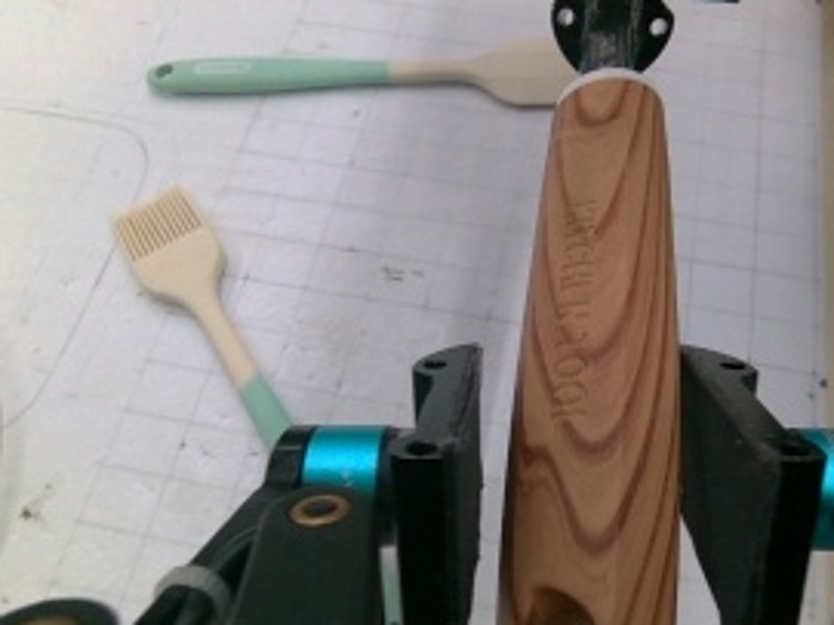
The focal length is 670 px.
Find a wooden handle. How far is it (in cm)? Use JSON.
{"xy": [589, 546], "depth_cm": 7.9}
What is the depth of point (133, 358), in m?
0.24
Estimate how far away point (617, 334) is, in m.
0.09
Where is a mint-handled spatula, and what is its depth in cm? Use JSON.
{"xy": [524, 72], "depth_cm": 29.2}
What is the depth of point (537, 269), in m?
0.10
